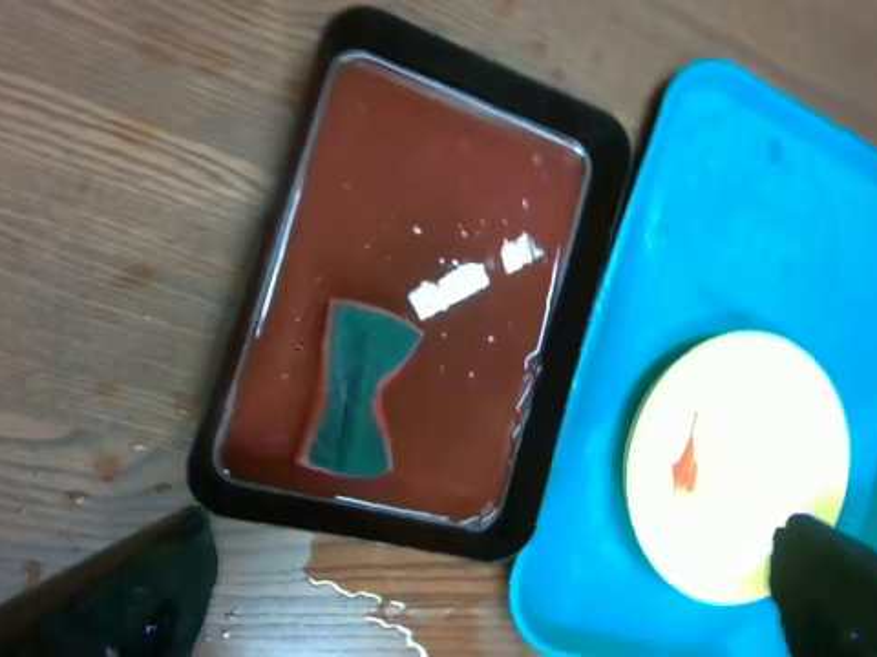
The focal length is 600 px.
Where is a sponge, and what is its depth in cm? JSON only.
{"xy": [369, 336], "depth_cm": 34.4}
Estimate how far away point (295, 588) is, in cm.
33.4
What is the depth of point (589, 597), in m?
0.391
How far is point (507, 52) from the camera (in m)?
0.374
